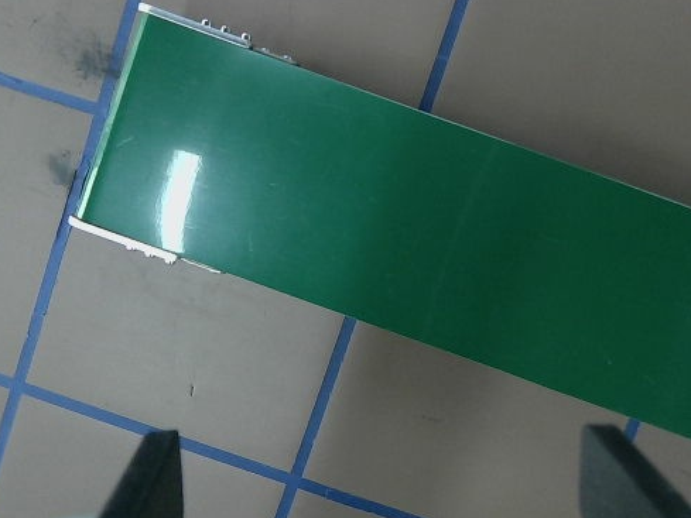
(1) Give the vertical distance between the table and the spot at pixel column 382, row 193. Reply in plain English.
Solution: Relative to the table, the height of the spot at pixel column 382, row 193 is 7.1 cm.
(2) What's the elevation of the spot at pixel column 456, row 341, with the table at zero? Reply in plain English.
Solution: Relative to the table, the height of the spot at pixel column 456, row 341 is 7.2 cm.
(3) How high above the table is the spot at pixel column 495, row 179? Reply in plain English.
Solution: Measured up from the table, the spot at pixel column 495, row 179 is at 7.2 cm.
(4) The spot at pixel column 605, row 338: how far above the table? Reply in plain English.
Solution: The spot at pixel column 605, row 338 is 7.3 cm above the table.
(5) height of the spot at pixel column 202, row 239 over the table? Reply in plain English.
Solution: The spot at pixel column 202, row 239 is 6.9 cm above the table.
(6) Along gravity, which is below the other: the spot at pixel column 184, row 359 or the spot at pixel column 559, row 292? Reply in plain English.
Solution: The one that's lower is the spot at pixel column 184, row 359.
